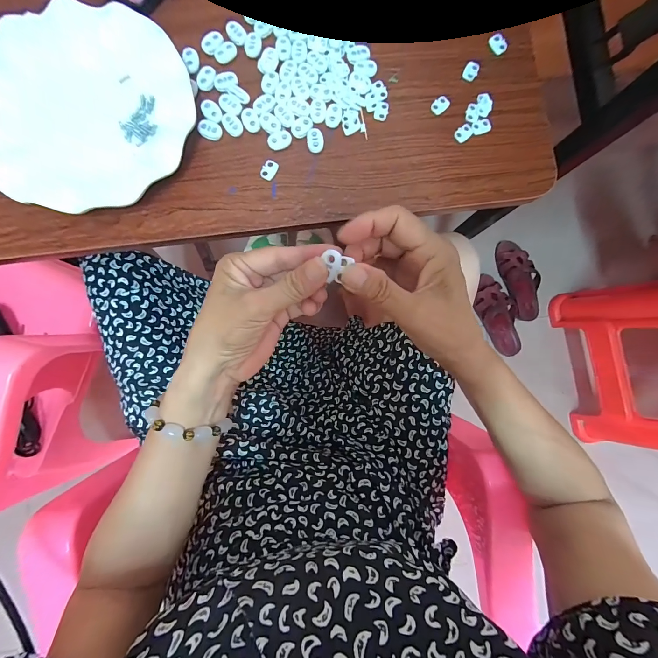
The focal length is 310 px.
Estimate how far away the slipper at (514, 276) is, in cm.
82.4
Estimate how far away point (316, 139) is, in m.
0.299
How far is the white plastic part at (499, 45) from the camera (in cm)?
31.7
